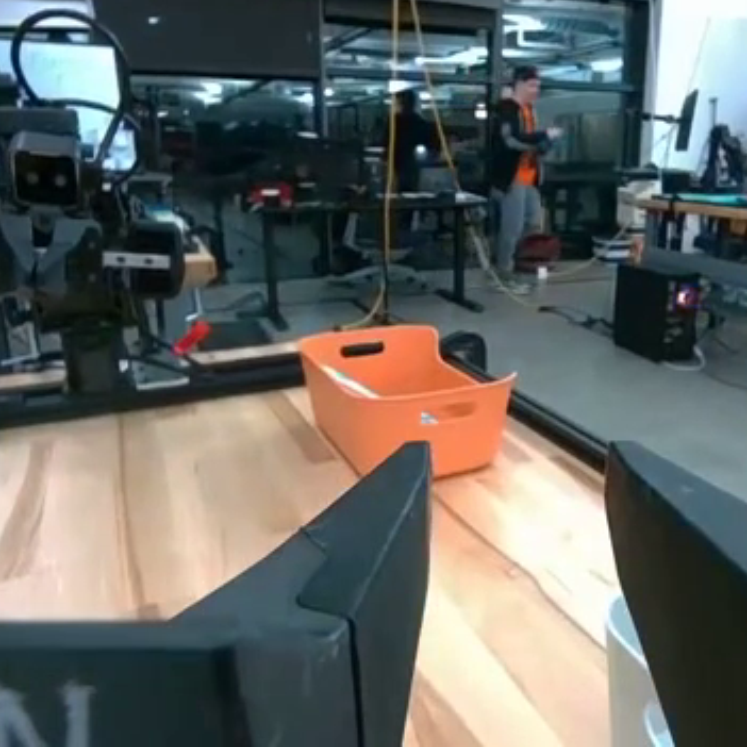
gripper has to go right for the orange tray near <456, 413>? Nope.
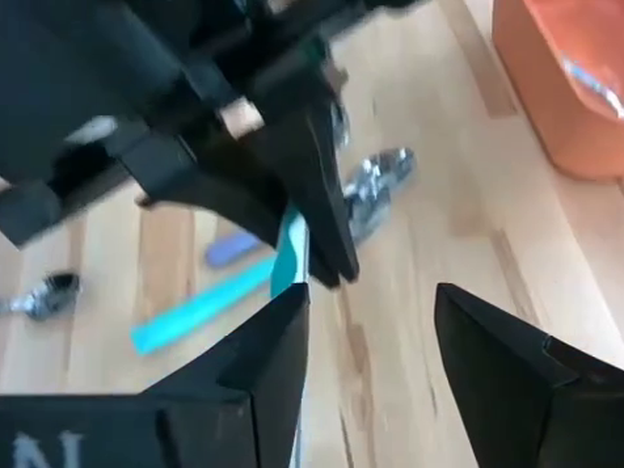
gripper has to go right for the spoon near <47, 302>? Nope.
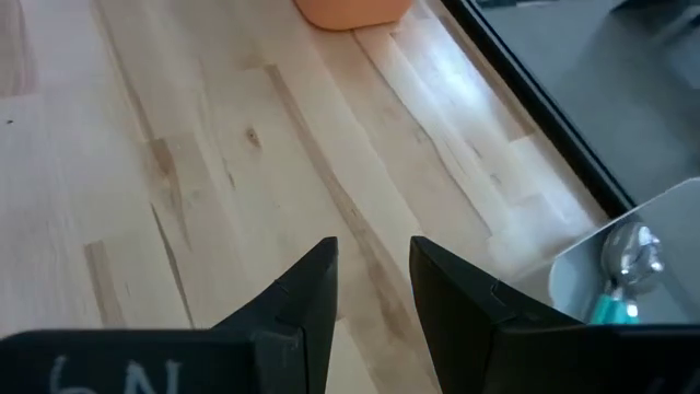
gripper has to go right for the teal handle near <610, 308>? Yep.
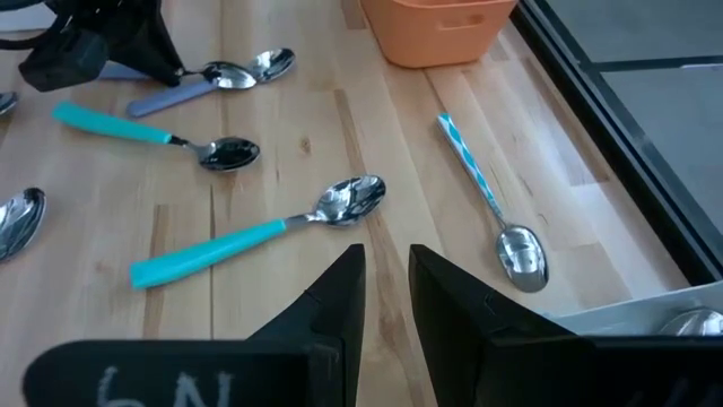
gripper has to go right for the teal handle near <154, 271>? Nope.
